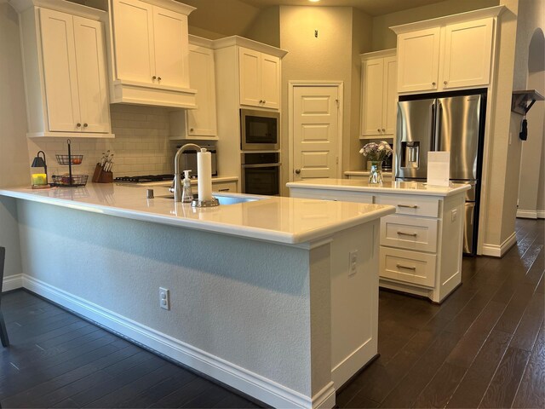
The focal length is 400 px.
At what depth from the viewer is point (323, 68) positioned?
17.6ft

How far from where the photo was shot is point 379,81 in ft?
18.0

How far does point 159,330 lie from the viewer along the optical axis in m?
2.36

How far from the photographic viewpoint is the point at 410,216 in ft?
10.0

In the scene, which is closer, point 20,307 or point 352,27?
point 20,307

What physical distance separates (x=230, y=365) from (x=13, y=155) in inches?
108

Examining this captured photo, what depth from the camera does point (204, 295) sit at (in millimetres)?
2072

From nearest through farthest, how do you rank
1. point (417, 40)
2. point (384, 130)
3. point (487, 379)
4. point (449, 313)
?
1. point (487, 379)
2. point (449, 313)
3. point (417, 40)
4. point (384, 130)

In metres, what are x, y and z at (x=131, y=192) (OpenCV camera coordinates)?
(-1.03, -0.09, 2.90)

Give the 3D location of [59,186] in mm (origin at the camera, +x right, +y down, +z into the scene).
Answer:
(-1811, -155, 3383)

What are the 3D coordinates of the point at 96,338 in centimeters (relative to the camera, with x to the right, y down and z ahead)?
(-114, 87, 258)

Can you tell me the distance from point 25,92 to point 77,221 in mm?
1467

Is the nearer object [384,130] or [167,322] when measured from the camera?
[167,322]

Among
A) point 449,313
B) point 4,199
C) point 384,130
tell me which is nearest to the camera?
point 449,313

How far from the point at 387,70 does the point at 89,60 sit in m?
3.73

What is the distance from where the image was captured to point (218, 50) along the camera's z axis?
4.65 metres

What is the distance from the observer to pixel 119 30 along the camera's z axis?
3.55 m

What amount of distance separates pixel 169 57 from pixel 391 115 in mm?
3036

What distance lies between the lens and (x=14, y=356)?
92.6 inches

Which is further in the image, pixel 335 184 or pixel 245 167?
pixel 245 167

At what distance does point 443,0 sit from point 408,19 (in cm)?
48

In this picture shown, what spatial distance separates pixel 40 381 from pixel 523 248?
4989 mm

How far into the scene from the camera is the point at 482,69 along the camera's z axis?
4.20 metres
